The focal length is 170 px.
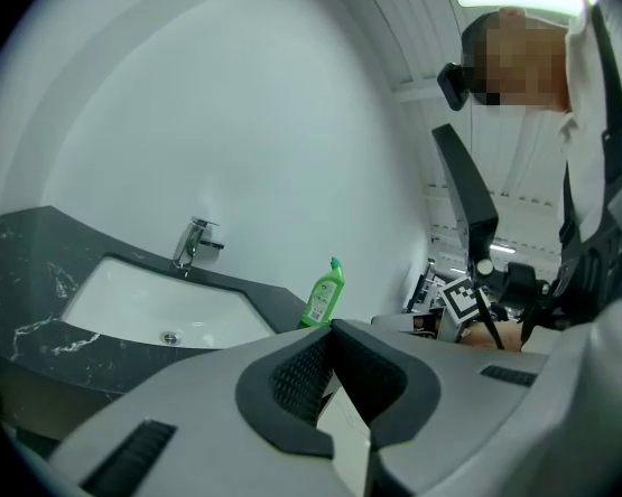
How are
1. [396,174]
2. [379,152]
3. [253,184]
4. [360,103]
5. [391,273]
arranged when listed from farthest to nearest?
[391,273] → [396,174] → [379,152] → [360,103] → [253,184]

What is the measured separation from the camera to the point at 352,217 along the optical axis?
1.142 m

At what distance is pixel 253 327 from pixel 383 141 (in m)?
1.547

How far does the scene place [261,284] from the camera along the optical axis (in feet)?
2.476

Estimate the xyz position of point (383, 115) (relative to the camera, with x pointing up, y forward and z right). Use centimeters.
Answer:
(111.1, 109.3, 58.5)

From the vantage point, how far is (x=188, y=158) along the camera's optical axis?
0.458m

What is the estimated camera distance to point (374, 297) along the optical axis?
1.811 meters

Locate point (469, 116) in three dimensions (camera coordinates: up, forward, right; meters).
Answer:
(1.315, 0.970, 1.546)

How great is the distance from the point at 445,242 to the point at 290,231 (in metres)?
4.791

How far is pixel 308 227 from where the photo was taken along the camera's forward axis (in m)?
0.897

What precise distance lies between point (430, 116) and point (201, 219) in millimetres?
2228

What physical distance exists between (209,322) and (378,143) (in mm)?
1488

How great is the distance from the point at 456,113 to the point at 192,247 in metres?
2.332

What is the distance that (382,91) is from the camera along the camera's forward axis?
3.276 ft

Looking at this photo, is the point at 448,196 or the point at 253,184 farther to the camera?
the point at 448,196

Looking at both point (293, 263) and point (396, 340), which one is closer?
point (396, 340)

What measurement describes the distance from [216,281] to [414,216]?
2.527 m

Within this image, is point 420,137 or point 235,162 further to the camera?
point 420,137

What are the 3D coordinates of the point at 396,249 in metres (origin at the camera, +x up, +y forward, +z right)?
(-0.015, 1.924, 1.045)

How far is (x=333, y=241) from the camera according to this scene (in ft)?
3.493

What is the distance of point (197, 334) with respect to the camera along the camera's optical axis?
298mm

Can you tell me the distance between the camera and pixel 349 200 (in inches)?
42.07

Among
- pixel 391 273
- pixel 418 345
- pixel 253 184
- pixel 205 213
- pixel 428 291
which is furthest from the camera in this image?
pixel 428 291
